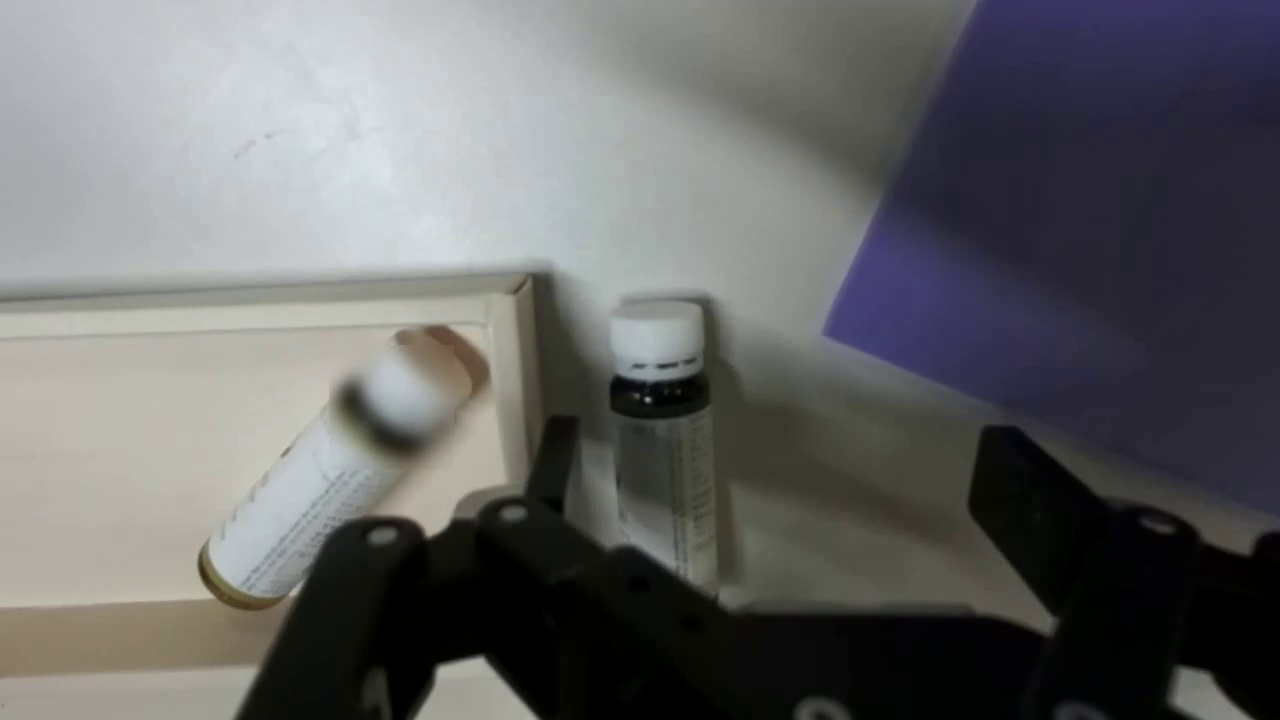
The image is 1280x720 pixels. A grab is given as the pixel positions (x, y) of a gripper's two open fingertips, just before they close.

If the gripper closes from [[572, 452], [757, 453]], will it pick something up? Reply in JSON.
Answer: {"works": true}

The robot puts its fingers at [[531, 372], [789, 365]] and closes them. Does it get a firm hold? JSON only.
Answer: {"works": false, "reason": "blocked"}

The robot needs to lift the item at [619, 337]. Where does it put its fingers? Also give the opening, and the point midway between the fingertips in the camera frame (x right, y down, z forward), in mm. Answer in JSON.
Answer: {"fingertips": [[571, 443], [756, 435]], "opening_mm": 46, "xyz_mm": [5, 19, 182]}

